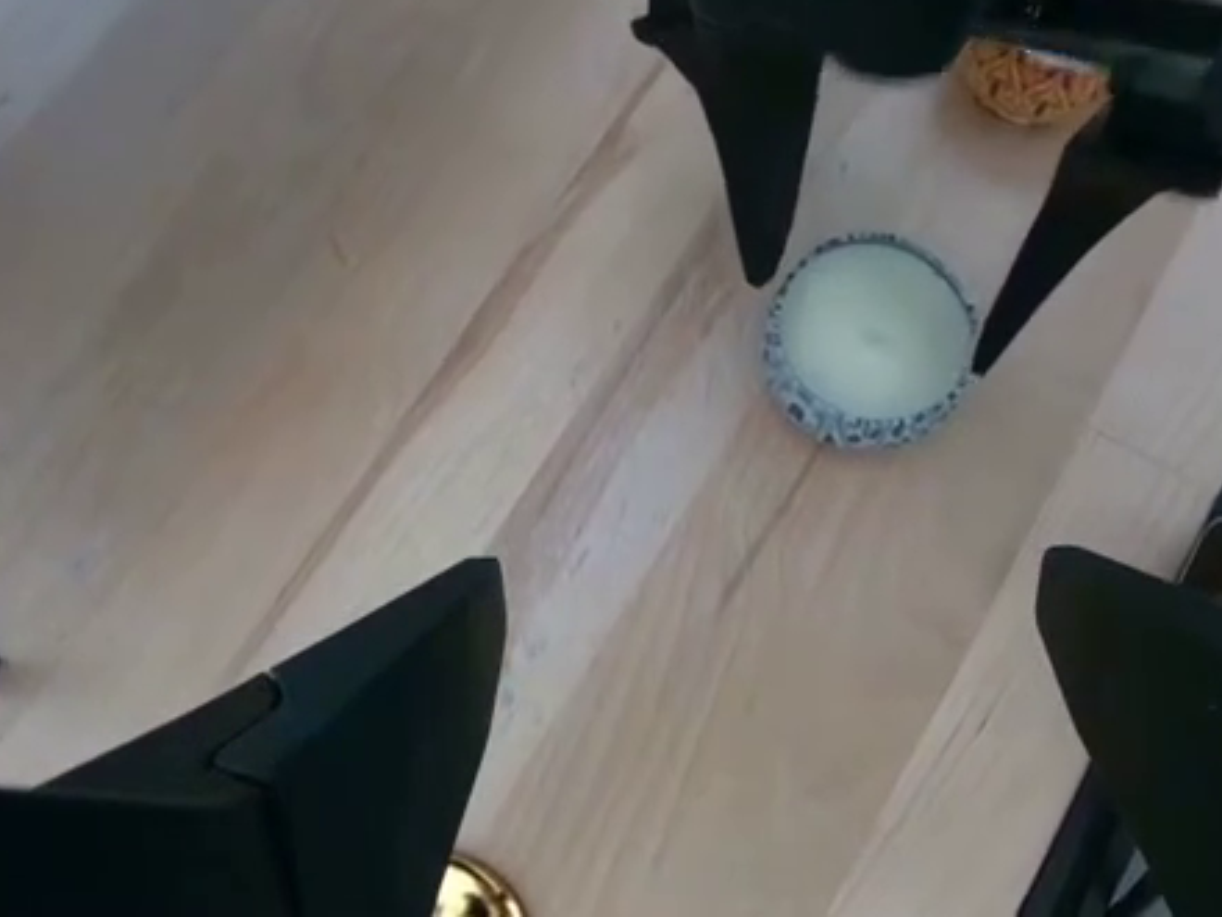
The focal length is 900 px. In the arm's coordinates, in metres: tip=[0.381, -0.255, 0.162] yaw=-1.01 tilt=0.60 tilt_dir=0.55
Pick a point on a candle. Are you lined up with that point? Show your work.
Candle: at (870, 318)
Going straight down, the gripper lands at: (713, 627)
Error right in the image ~ 0.046 m
Error up in the image ~ 0.088 m
Image right, in the arm's axes = (cos(yaw), sin(yaw)) = (cos(-1.01), sin(-1.01)) = (0.532, -0.847)
Image up, in the arm's axes = (-sin(yaw), cos(yaw)) = (0.847, 0.532)
Move = error right * image right + error up * image up = 0.046 * (0.532, -0.847) + 0.088 * (0.847, 0.532) = (0.099, 0.008) m
Target = tip + move = (0.381, -0.255) + (0.099, 0.008) = (0.480, -0.247) m
Length of the move = sqrt(0.099**2 + 0.008**2) = 0.099 m
Lined up (within 0.02 m)? 0.099 >= 0.02, so no
